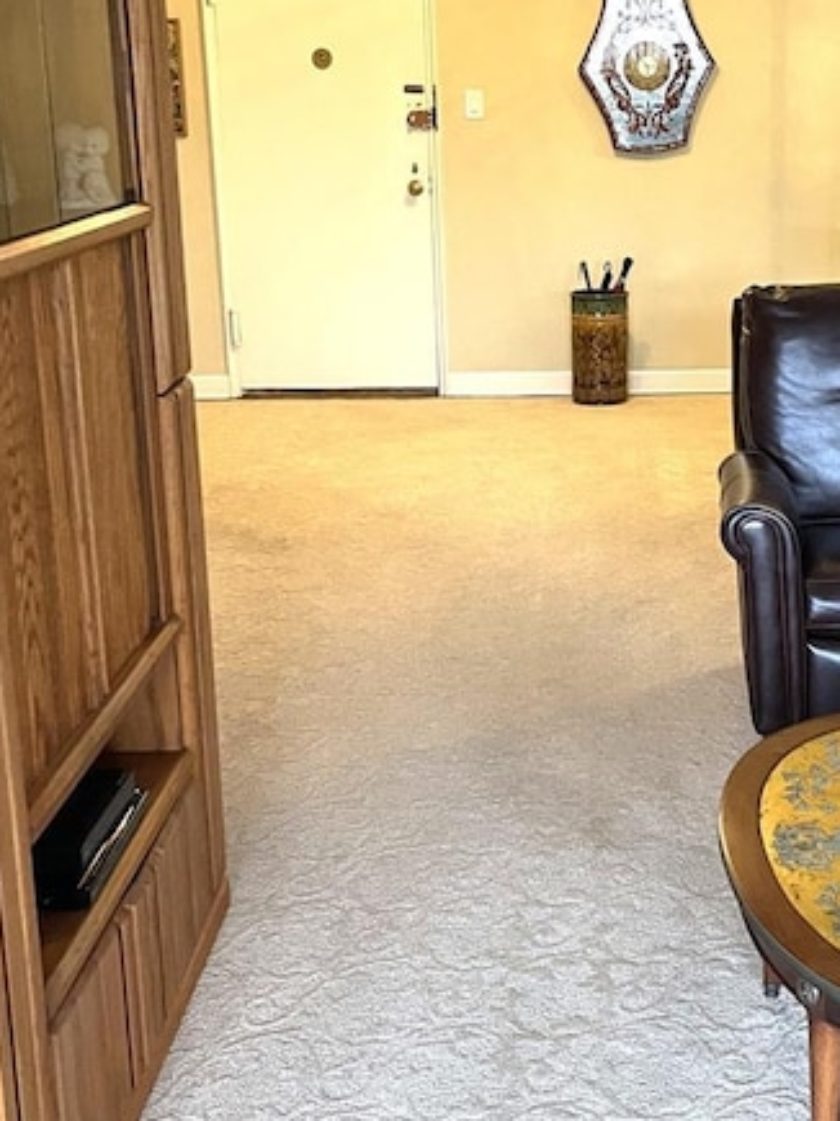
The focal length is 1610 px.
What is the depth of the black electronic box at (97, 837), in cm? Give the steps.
Opposite edges: (126, 766), (43, 913)
Real size ≈ 23.0 cm
Apparent size = √((126 − 43)² + (913 − 766)²) = 169 px
Distance = focal length × real size ÷ apparent size = 1610 × 23.0 ÷ 169 = 219.1 cm
